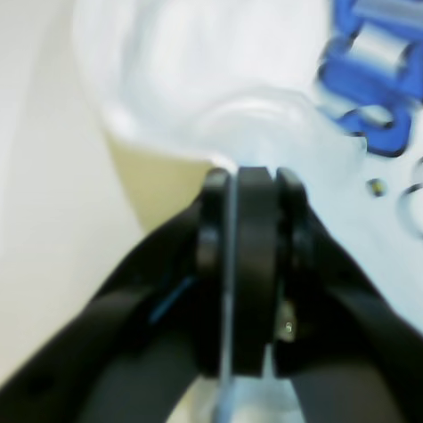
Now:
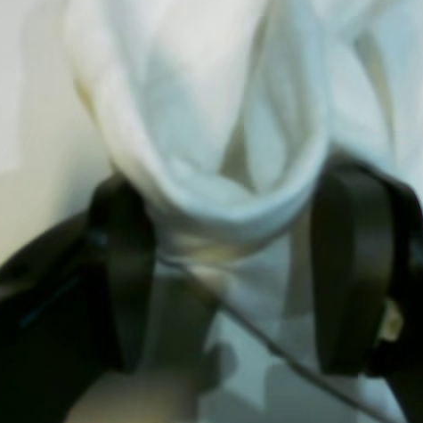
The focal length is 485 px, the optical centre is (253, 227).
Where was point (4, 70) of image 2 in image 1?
[0, 208]
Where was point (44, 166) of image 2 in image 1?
[26, 253]
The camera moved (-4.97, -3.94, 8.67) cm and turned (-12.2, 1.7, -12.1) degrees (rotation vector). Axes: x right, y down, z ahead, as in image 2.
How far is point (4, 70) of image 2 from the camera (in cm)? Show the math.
Match in image 1: (0, 208)
Lens distortion: small
With the camera's turn undone = (0, 208) rotated by (12.2, -1.7, 12.1) degrees = (-9, 43)
Parallax in y = 43 - 70 = -27 px
Pixels from centre = 43 - 227 = -184 px
Depth = (focal length * move down - pixels from centre * move ahead) / parallax = (485 * (-3.94) - (-184) * 8.67) / (-27) = (-1910.9 - (-1595.28)) / (-27) = -315.62 / (-27) = 11.7 cm
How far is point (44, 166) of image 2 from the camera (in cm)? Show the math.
Match in image 1: (26, 253)
Lens distortion: small
With the camera's turn undone = (26, 253) rotated by (12.2, -1.7, 12.1) degrees = (14, 97)
Parallax in y = 97 - 166 = -69 px
Pixels from centre = 97 - 227 = -130 px
Depth = (focal length * move down - pixels from centre * move ahead) / parallax = (485 * (-3.94) - (-130) * 8.67) / (-69) = (-1910.9 - (-1127.1)) / (-69) = -783.8 / (-69) = 11.4 cm
